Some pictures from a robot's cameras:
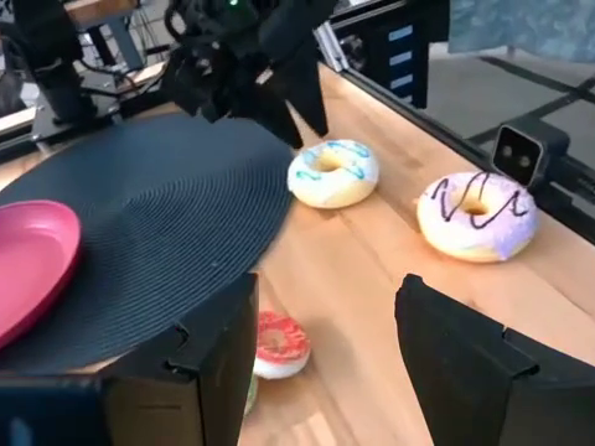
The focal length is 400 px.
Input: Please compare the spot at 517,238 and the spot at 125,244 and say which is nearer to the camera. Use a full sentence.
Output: Checking the spot at 517,238 against the spot at 125,244, the one with less depth is the spot at 517,238.
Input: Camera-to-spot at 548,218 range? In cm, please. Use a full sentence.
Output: The spot at 548,218 appears at a camera distance of 31.2 cm.
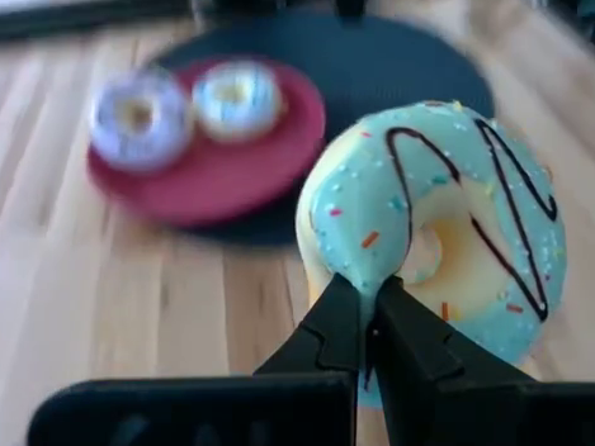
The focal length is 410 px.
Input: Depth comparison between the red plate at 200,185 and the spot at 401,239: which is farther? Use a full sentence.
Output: Depth comparison of the red plate at 200,185 and the spot at 401,239: the farther is the red plate at 200,185.
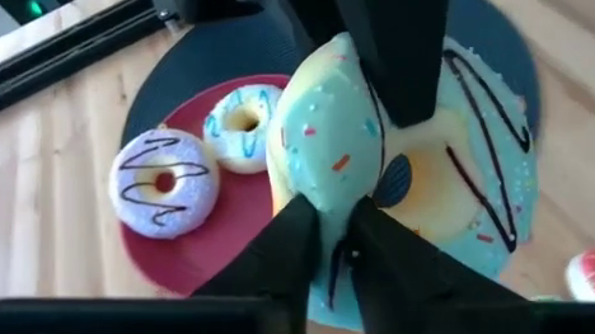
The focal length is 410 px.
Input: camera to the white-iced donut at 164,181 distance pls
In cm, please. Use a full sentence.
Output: From the viewpoint of this photo, the white-iced donut at 164,181 is 31.2 cm away.
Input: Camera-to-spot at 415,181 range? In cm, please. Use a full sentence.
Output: By my estimate, the spot at 415,181 is 11.6 cm from the camera.
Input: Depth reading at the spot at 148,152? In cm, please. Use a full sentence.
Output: The distance from the camera to the spot at 148,152 is 31.1 cm.
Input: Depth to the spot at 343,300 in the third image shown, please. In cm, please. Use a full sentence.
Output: Looking through the camera, the spot at 343,300 in the third image shown is about 10.8 cm away.
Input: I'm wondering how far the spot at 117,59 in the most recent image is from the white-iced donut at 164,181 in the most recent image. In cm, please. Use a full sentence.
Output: The vector from the white-iced donut at 164,181 in the most recent image to the spot at 117,59 in the most recent image has a length of 28.3 cm.
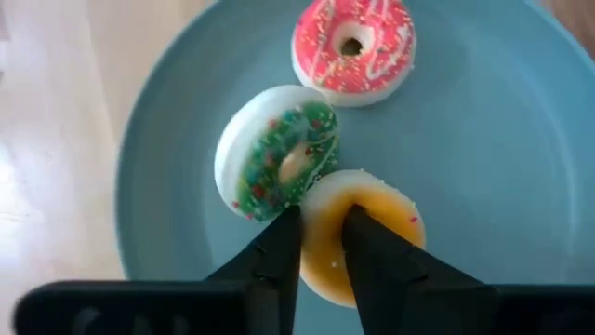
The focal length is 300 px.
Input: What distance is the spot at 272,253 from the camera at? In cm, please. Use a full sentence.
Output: The spot at 272,253 appears at a camera distance of 7.0 cm.
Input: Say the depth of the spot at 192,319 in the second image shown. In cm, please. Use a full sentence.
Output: From where the picture was taken, the spot at 192,319 in the second image shown is about 27.8 cm away.
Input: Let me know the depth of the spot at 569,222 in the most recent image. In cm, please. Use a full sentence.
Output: The spot at 569,222 in the most recent image lies at roughly 10.6 cm from the camera.
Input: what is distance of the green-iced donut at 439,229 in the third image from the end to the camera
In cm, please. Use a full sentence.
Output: The camera is separated from the green-iced donut at 439,229 in the third image from the end by 12.2 cm.
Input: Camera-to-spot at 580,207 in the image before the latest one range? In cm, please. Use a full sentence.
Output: The range from the camera to the spot at 580,207 in the image before the latest one is 26.4 cm.
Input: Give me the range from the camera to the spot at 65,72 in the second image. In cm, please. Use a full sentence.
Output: The camera sees the spot at 65,72 in the second image at a depth of 51.6 cm.
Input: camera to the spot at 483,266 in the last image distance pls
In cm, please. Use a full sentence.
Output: Relative to the camera, the spot at 483,266 in the last image sits at a depth of 11.3 cm.
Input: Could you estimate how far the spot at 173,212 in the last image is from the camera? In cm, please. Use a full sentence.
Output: The camera sees the spot at 173,212 in the last image at a depth of 12.7 cm.
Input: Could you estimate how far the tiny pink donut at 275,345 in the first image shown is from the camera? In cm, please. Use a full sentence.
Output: Along the camera's viewing axis, the tiny pink donut at 275,345 in the first image shown is 25.1 cm out.
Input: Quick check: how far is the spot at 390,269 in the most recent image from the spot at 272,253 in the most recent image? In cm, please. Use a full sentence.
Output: The actual distance between the spot at 390,269 in the most recent image and the spot at 272,253 in the most recent image is close to 2.6 cm.
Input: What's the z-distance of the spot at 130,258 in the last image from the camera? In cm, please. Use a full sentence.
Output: The camera depth at the spot at 130,258 in the last image is 11.9 cm.
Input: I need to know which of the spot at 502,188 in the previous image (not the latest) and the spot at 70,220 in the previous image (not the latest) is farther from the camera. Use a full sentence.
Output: Of the spot at 502,188 in the previous image (not the latest) and the spot at 70,220 in the previous image (not the latest), the camera is farther from the spot at 70,220 in the previous image (not the latest).
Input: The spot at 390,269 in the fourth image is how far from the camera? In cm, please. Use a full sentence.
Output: Looking through the camera, the spot at 390,269 in the fourth image is about 6.6 cm away.
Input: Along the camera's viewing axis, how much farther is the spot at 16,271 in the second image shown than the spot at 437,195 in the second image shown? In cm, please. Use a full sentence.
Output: The additional distance from the camera to the spot at 16,271 in the second image shown, beyond the spot at 437,195 in the second image shown, is 21.1 cm.
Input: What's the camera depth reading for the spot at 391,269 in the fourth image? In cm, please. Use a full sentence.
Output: Measured from the camera, the spot at 391,269 in the fourth image is 6.6 cm away.
